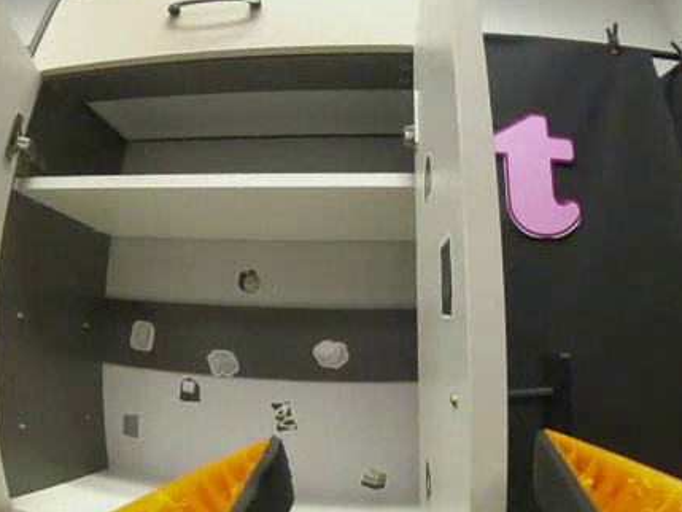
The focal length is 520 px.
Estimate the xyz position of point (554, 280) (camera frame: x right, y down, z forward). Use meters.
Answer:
(0.380, 0.056, 0.859)

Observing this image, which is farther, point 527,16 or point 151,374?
point 527,16

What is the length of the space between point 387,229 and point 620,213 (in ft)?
1.711

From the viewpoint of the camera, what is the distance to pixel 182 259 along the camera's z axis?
2.490 ft

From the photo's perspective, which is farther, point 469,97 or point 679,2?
point 679,2

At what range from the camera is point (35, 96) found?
50.8cm

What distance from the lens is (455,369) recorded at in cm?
22.0

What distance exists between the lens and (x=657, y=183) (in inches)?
34.43

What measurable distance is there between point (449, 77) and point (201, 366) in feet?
2.078

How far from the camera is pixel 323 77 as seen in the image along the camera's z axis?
0.540 meters

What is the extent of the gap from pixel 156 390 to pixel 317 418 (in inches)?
9.74

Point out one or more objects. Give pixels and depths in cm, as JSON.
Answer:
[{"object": "shoe cabinet", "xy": [224, 205], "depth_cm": 55.6}]

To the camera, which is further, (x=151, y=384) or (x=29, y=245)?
(x=151, y=384)

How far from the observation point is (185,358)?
732 millimetres

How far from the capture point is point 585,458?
4.83 inches

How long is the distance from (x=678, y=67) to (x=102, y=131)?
122.1cm

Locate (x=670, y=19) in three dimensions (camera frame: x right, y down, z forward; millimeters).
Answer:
(1156, -937, 1343)

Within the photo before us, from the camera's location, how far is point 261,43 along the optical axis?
1.603 ft
